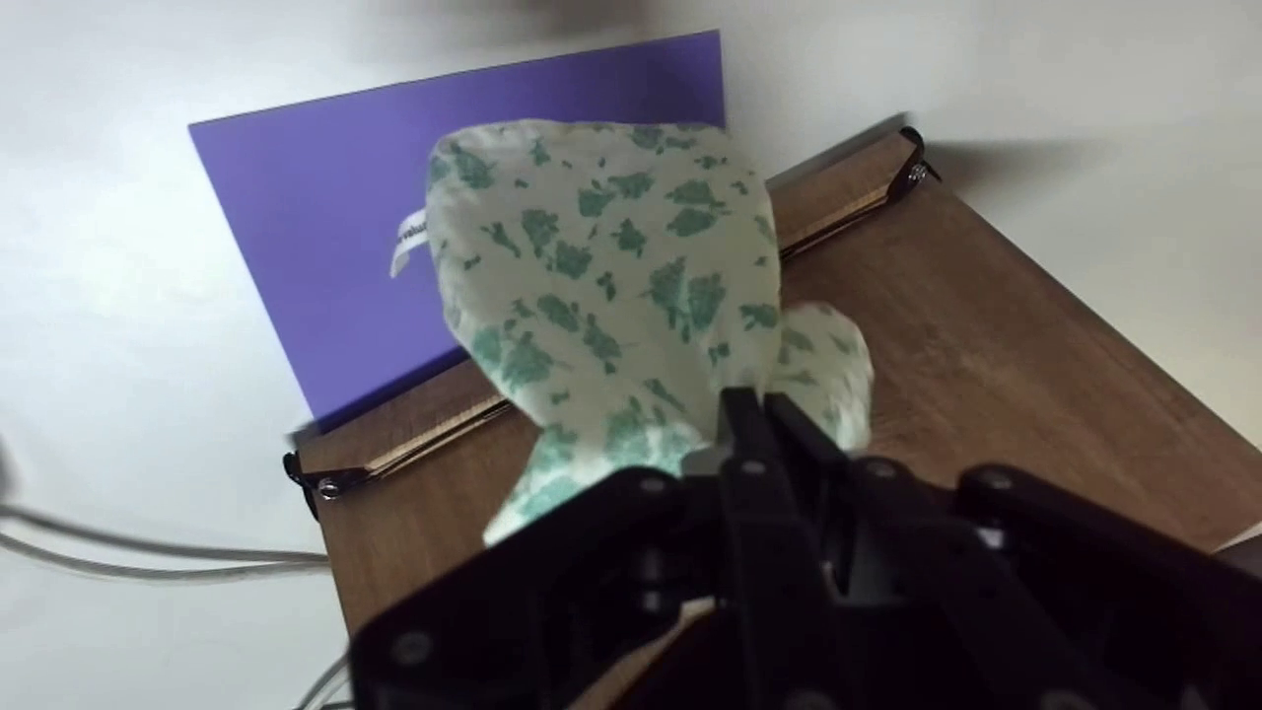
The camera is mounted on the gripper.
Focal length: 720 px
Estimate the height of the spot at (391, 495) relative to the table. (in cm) About 5.2 centimetres.
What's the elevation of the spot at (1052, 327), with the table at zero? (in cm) About 14.7 centimetres.
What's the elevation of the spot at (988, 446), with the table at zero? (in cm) About 17.8 centimetres.
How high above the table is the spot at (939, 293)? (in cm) About 10.3 centimetres.
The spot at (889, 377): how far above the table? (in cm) About 12.8 centimetres.
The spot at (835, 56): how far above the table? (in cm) About 0.0 centimetres.
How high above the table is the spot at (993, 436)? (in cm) About 17.5 centimetres.
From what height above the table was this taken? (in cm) About 37.4 centimetres.
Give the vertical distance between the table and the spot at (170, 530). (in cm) About 0.0 centimetres.
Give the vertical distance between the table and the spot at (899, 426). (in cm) About 15.0 centimetres.
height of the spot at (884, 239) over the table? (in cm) About 6.0 centimetres.
